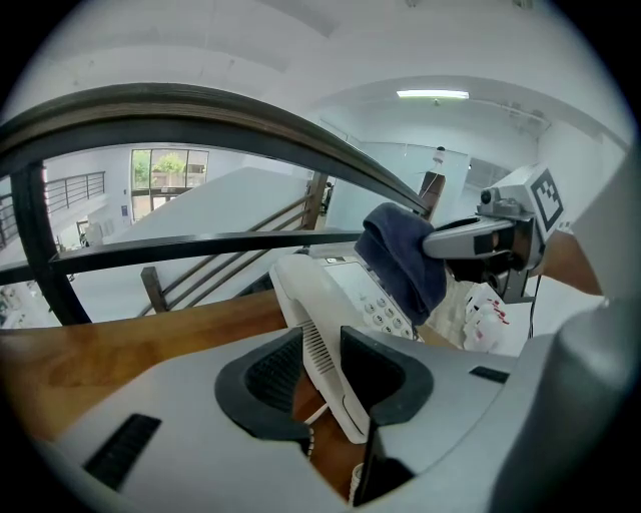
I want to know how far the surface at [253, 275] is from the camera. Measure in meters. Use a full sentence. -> Measured from the camera, the surface at [253, 275] is 2.089 meters away.
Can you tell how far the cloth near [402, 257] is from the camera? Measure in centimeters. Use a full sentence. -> The distance from the camera to the cloth near [402, 257] is 15.3 centimeters.
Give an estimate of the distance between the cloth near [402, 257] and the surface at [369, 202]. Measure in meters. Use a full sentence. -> The vector from the cloth near [402, 257] to the surface at [369, 202] has a length of 4.139 meters.
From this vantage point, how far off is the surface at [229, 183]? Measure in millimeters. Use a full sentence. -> The estimated depth of the surface at [229, 183] from the camera is 1480 millimeters.
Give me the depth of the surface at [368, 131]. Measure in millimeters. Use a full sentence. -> The depth of the surface at [368, 131] is 3607 millimeters.
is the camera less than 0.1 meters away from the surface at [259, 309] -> no
